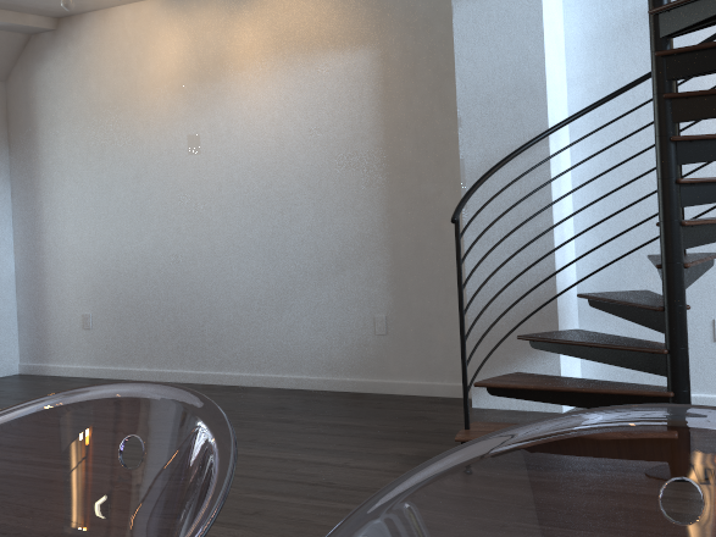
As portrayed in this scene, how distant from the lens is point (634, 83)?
566cm

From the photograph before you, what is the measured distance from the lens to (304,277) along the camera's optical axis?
25.4 feet

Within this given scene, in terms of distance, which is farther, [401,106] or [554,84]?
[401,106]

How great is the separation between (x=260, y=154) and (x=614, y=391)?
3.79m

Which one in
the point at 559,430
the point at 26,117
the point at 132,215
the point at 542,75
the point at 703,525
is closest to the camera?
the point at 703,525

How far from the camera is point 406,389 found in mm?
7300

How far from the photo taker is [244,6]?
7.87 meters

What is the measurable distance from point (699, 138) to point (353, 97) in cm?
320

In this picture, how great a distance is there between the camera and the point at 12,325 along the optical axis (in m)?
9.46

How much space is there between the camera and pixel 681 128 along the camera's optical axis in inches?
242

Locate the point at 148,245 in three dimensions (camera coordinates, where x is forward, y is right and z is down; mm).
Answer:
(8567, -1655, -180)

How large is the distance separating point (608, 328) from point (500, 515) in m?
5.68

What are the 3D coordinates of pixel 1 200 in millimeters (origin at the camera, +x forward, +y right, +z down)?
(9367, -3072, -586)

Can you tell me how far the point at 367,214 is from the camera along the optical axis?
7.39 m

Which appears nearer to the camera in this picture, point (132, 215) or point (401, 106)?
point (401, 106)

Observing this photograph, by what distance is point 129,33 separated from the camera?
8.54m

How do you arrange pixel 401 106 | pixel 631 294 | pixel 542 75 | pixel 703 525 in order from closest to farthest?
pixel 703 525 < pixel 631 294 < pixel 542 75 < pixel 401 106

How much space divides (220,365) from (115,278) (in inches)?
49.9

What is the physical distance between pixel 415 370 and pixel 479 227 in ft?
3.96

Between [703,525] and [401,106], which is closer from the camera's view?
[703,525]

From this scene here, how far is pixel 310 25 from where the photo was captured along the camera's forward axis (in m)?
7.56

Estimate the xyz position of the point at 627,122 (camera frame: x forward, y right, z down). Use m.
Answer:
(6.33, 1.59, -0.86)

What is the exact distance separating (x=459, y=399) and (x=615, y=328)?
3.76 feet
